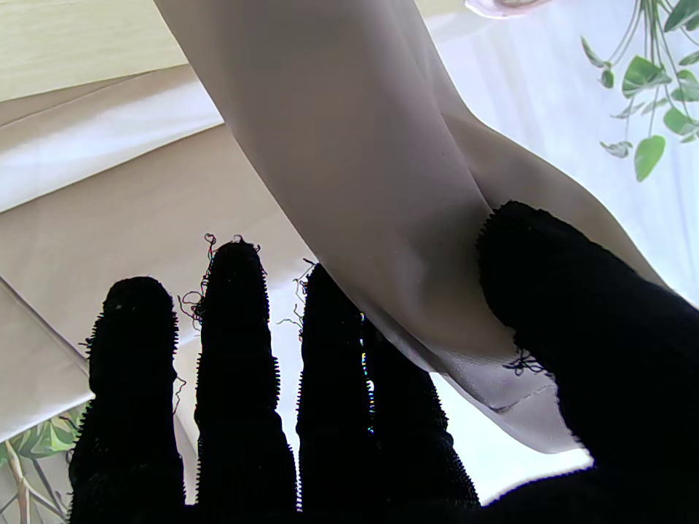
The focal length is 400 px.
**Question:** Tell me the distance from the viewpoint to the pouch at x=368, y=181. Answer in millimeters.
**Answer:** approx. 96 mm

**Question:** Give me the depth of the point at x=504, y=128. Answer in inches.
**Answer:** approx. 26.0 in

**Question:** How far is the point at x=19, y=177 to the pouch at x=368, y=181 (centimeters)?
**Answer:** approx. 46.5 cm

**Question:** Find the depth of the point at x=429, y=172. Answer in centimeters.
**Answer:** approx. 9.7 cm

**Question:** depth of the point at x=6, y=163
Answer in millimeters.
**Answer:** approx. 389 mm

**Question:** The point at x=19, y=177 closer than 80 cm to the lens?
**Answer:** yes

